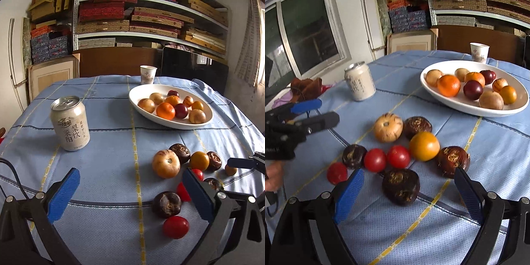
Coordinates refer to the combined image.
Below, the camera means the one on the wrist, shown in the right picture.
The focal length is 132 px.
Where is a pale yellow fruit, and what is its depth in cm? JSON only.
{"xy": [388, 127], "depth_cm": 18.4}
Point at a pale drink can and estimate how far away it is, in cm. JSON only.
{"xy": [360, 84], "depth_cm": 27.4}
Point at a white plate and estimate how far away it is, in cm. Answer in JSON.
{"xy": [473, 110], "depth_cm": 18.3}
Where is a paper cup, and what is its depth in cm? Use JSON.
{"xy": [479, 52], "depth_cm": 34.2}
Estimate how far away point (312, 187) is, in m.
0.153
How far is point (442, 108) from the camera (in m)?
0.240
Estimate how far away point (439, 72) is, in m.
0.259
